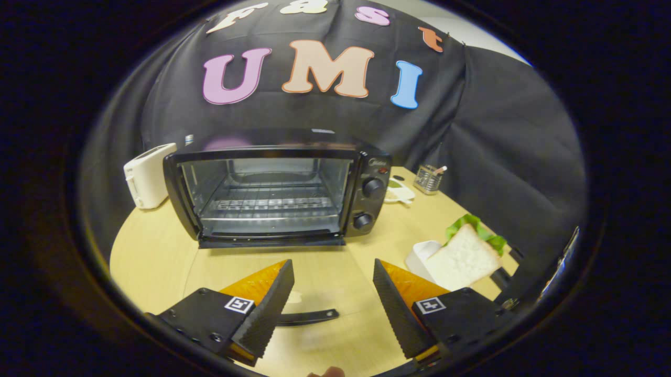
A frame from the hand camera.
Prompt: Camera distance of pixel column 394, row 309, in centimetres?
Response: 7.8 centimetres

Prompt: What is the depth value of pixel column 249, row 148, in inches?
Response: 6.9 inches

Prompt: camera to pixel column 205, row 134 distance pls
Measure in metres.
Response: 0.500 metres

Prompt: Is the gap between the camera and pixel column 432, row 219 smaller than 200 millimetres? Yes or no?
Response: No

